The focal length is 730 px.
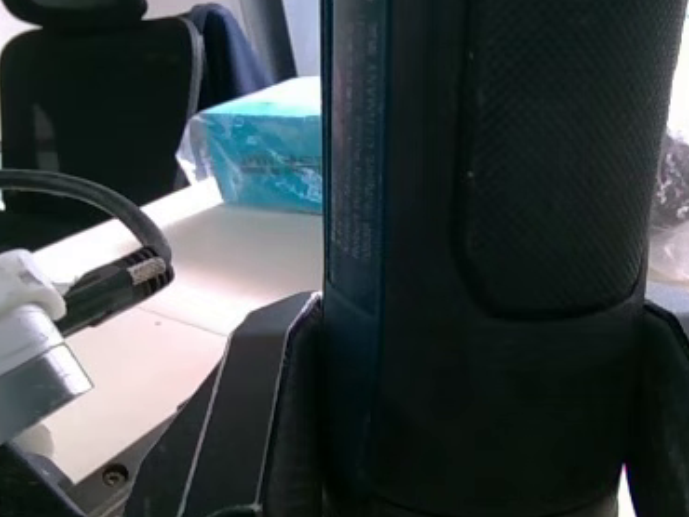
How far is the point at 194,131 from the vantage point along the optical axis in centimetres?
71.9

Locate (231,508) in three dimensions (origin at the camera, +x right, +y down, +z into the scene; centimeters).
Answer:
(-0.9, 2.0, 5.9)

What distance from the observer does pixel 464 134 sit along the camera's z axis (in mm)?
65

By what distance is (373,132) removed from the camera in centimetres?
6.9

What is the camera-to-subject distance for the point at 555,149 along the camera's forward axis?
6.5cm

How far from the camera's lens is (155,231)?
17.2 cm

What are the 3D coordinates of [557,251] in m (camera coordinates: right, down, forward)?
(0.020, -0.001, 0.068)

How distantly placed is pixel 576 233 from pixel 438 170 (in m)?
0.015

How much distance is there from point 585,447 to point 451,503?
0.015m

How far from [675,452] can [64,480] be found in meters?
0.122

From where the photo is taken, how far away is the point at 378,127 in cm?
6.8

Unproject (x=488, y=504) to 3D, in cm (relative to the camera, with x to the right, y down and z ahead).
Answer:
(1.5, 2.6, 7.6)

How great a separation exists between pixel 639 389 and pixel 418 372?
0.089 feet

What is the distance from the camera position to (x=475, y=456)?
0.074m

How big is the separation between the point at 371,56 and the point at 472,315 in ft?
0.085

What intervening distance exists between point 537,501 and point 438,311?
0.024 meters

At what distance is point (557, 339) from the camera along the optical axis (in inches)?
2.77

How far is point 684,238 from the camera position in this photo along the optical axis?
423 millimetres
